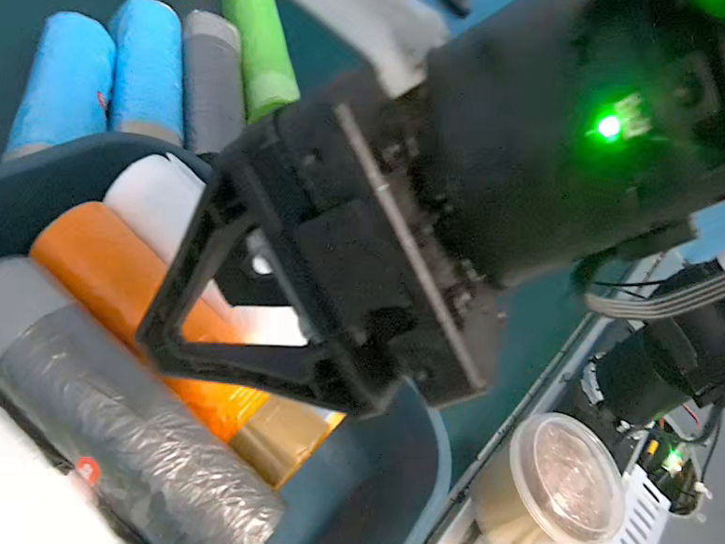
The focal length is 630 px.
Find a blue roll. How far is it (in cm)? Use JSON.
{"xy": [147, 27], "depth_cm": 41.7}
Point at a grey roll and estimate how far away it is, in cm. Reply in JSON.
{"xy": [172, 482], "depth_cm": 23.0}
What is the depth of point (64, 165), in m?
0.291
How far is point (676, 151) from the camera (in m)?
0.117
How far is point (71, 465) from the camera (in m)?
0.232
